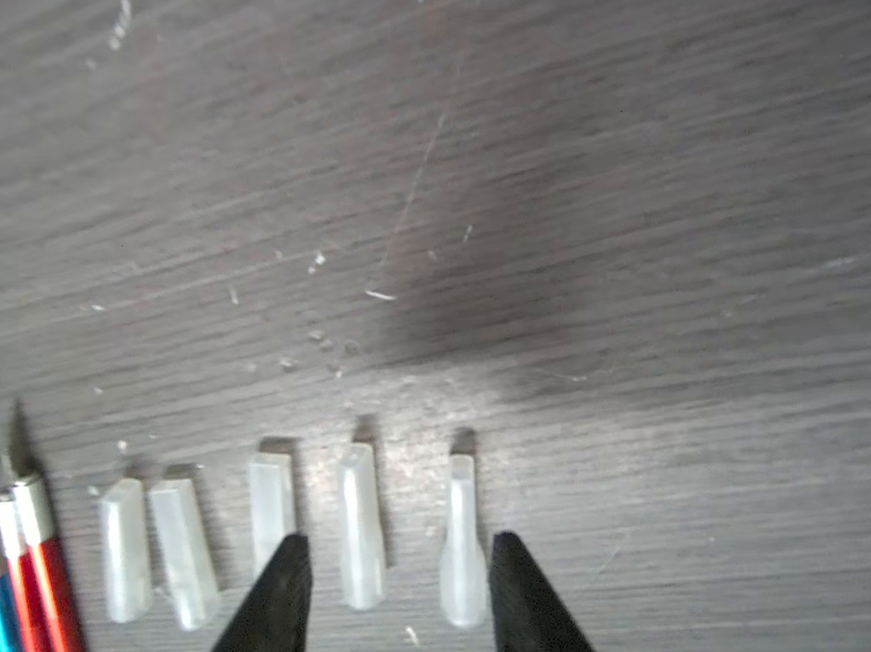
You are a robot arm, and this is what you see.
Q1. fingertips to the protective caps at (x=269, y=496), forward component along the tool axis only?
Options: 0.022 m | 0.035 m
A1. 0.035 m

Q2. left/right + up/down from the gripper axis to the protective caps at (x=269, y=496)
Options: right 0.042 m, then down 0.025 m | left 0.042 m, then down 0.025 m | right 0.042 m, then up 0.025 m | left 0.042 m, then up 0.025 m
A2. left 0.042 m, then down 0.025 m

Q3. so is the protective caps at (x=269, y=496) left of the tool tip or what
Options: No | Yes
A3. Yes

